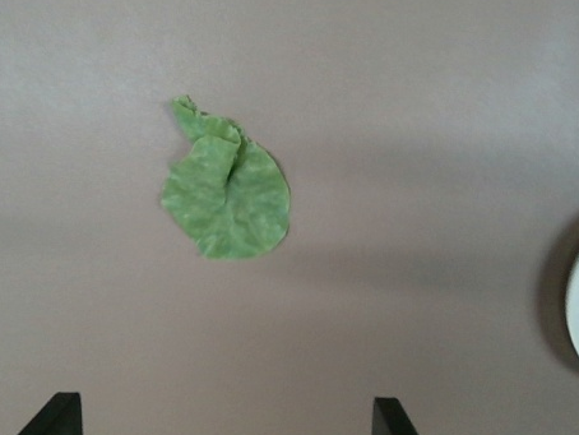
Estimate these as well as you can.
How far back from the lens is pixel 188,424?
Estimated at 47.6 centimeters.

Tell me the distance from the viewpoint to pixel 28,427.
Estimated at 12.4 centimeters.

Range to pixel 268,86?
Pixel 268,86 sits about 42.2 centimeters away.

distance camera pixel 160,188
Around 43.3 centimeters.

depth from camera for pixel 68,52
About 40.6 centimeters.

